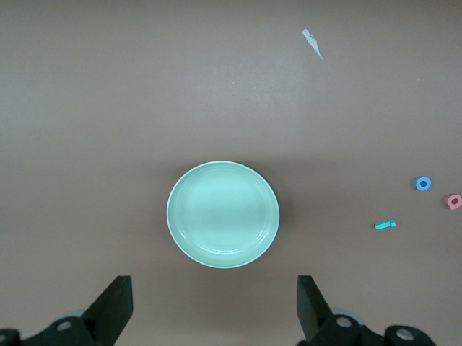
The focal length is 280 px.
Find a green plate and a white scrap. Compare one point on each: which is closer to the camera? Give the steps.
Green plate: at (224, 208), depth ≈ 51.1 cm
White scrap: at (310, 37), depth ≈ 45.0 cm
Depths: 45.0 < 51.1
Closer to the camera: white scrap
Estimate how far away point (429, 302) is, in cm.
52.7
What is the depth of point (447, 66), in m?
0.446
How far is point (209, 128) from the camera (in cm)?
48.8
